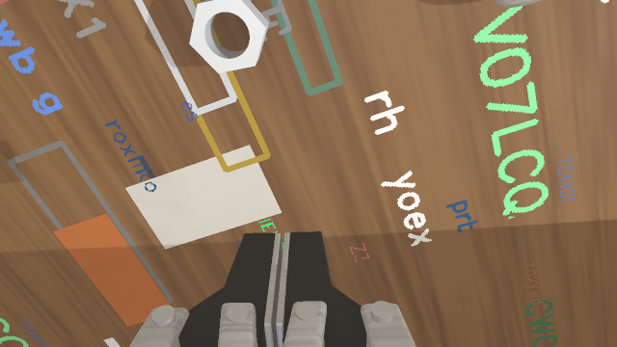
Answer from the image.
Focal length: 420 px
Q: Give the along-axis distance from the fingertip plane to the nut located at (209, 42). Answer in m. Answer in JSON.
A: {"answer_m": 0.074}
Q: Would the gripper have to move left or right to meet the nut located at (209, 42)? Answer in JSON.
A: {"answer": "left"}
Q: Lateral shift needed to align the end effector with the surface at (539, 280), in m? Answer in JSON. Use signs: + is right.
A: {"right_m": 0.130}
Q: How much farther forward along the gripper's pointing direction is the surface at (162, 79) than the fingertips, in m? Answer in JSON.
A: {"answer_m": 0.084}
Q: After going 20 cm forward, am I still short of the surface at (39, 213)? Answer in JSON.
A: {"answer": false}
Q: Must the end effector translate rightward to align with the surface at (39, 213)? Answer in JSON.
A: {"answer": false}
